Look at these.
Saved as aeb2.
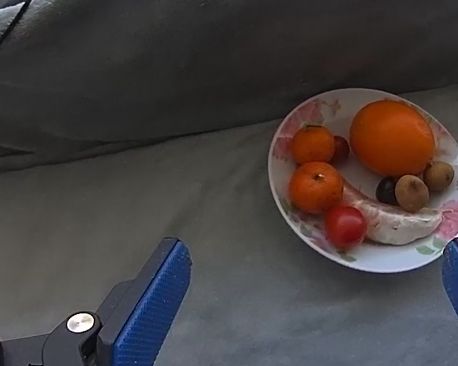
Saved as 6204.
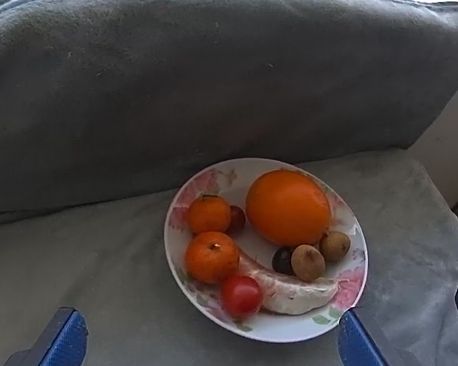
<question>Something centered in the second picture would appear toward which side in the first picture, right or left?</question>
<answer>Right.</answer>
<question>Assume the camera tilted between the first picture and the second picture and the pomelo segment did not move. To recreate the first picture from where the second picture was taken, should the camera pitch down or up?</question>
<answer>Down.</answer>
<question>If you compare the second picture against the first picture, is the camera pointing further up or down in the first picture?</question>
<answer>Down.</answer>
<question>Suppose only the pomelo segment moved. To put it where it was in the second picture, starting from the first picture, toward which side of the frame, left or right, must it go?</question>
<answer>Left.</answer>
